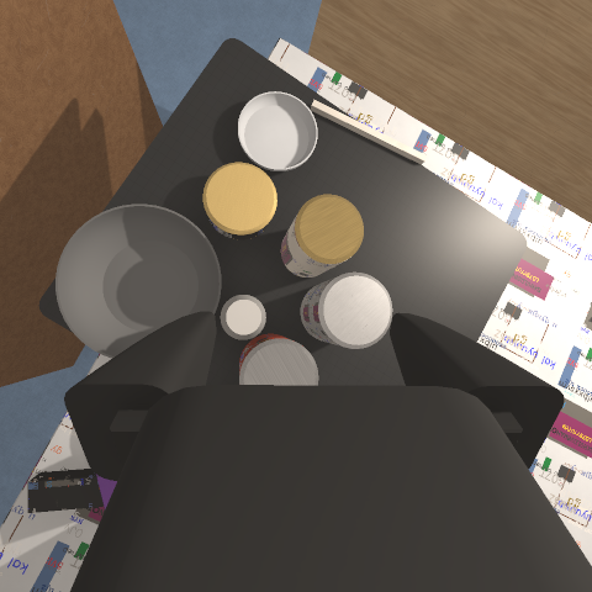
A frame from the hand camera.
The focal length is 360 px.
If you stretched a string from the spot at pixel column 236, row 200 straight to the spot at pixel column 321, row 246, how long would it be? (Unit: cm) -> 13.5 centimetres
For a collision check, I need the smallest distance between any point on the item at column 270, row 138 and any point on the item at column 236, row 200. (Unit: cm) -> 0.8 centimetres
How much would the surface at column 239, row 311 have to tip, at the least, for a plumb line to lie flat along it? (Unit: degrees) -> 90 degrees
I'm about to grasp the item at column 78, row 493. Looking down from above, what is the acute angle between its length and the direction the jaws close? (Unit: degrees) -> 2 degrees
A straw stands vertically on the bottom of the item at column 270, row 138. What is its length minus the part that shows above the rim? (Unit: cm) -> 1.6 centimetres
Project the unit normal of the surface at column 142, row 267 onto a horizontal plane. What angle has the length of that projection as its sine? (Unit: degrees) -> 0 degrees
